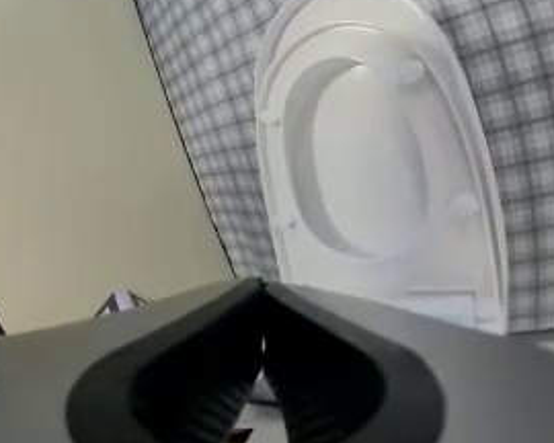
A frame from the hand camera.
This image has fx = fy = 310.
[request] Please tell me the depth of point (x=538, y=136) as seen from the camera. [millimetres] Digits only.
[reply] 492
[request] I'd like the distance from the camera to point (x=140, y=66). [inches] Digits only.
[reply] 40.9
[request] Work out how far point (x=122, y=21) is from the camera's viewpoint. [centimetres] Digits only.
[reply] 95.0
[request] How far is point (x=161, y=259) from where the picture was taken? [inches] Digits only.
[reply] 44.8
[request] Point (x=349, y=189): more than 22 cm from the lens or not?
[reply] yes
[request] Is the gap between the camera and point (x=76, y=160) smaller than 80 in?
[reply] yes
